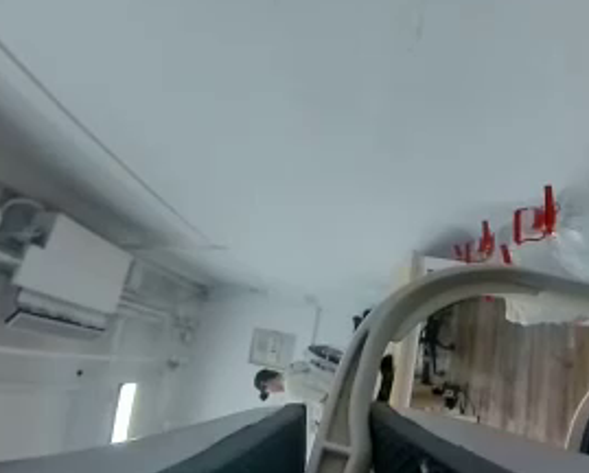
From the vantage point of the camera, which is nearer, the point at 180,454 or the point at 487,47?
the point at 180,454

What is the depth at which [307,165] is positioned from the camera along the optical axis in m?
1.152

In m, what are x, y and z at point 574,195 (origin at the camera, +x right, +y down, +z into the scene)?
(0.718, -0.110, 0.681)

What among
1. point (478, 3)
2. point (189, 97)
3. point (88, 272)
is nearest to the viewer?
point (478, 3)

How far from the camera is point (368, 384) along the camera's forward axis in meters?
0.099

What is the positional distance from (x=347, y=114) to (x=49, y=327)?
8.851ft

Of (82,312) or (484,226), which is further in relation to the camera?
(82,312)

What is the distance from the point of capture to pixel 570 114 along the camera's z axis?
61.5 cm

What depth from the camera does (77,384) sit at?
8.404 feet

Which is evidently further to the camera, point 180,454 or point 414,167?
point 414,167

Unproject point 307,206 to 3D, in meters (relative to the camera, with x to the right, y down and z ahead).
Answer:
(0.057, -0.130, 1.444)

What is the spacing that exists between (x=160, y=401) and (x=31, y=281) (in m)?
2.492

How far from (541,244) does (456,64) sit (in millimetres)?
513

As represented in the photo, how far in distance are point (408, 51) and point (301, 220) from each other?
3.352 ft

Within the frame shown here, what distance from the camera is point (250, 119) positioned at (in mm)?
993

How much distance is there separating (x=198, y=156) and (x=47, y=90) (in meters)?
0.615

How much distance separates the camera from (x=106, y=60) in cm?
85.2

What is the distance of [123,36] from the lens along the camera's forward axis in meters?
0.756

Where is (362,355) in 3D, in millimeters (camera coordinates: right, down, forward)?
(22, 39, 102)

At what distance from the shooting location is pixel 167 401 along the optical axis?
3.733 metres

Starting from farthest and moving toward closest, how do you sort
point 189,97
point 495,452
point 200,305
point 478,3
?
point 200,305, point 189,97, point 478,3, point 495,452

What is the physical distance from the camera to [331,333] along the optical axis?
3.574m

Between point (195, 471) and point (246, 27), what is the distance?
808 mm
